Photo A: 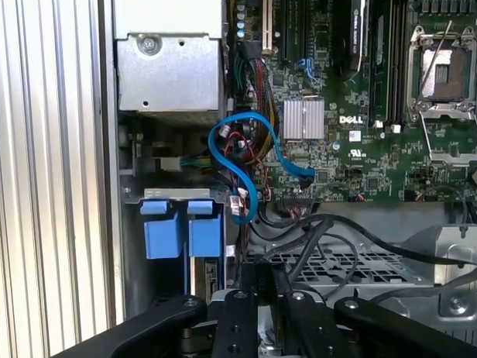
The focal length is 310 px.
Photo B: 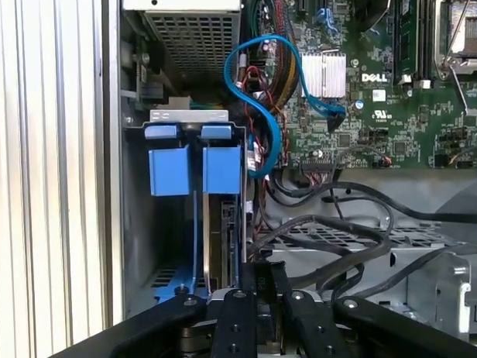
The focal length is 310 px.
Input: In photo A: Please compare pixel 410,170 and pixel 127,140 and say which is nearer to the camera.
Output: pixel 127,140
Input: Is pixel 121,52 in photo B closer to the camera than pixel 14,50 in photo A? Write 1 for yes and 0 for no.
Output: 1
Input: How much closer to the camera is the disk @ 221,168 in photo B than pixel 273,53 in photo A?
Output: 0.156 metres
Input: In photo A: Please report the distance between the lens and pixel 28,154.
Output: ~0.350 metres
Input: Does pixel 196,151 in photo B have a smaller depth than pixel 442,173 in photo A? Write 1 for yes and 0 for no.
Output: 1
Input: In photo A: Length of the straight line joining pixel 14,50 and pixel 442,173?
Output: ~0.506 metres
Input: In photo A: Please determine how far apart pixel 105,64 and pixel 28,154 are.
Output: ~0.236 metres
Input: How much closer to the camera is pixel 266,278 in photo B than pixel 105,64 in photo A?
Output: 0.045 metres
